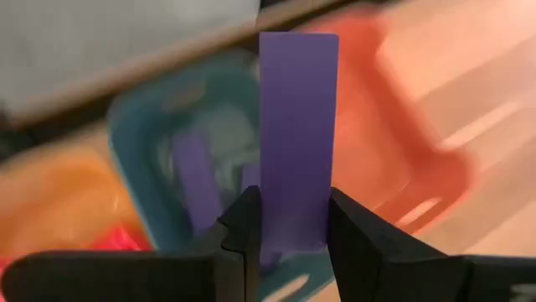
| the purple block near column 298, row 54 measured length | 7.3 cm. |
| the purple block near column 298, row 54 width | 2.4 cm. |
